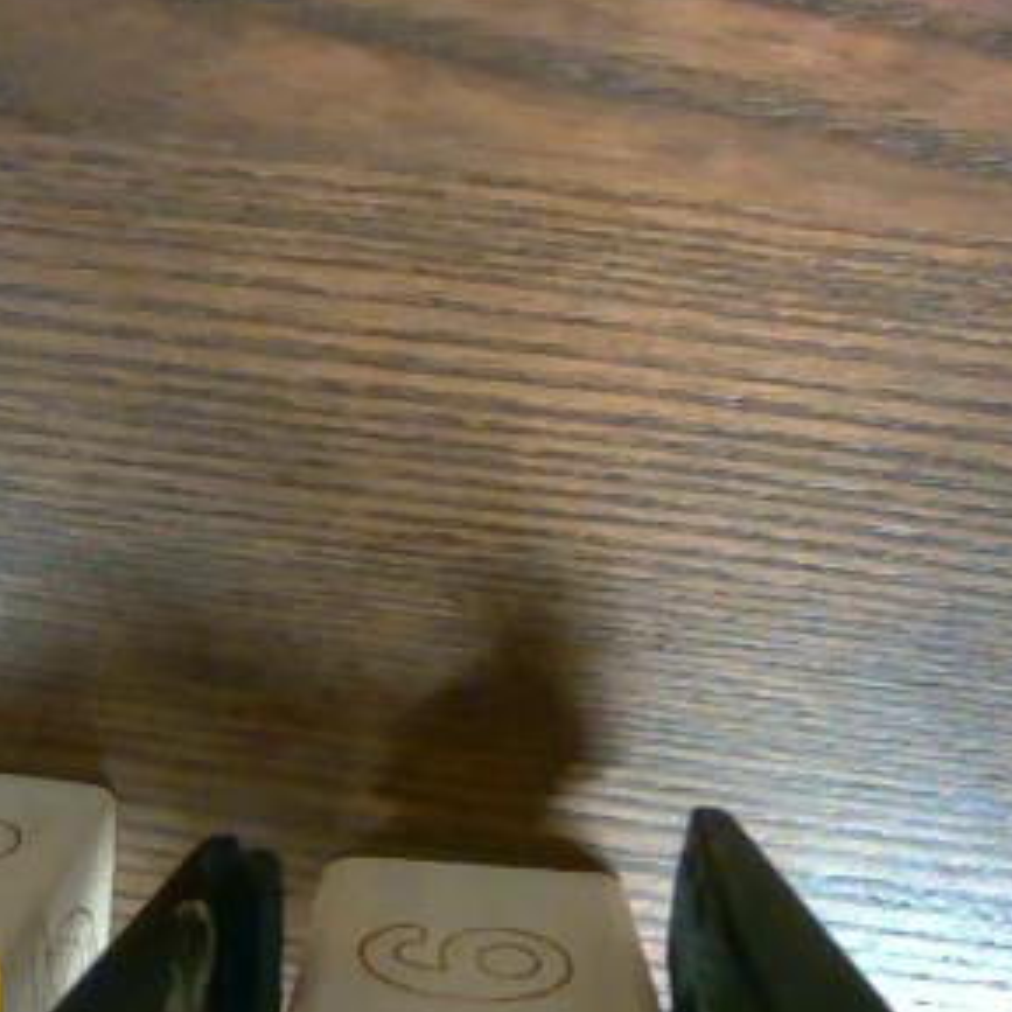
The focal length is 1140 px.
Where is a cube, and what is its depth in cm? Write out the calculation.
Pixel: (477, 1003)
Endpoints: (295, 990), (653, 990)
Size in pixels = 653 - 295 = 358 px
Physical size ~ 2.8 cm
Distance from the camera = focal length * physical size / size in pixels = 1140 * 2.8 / 358 = 8.9 cm
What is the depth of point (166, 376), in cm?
10.8
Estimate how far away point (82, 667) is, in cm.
11.1
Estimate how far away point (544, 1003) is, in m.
0.087
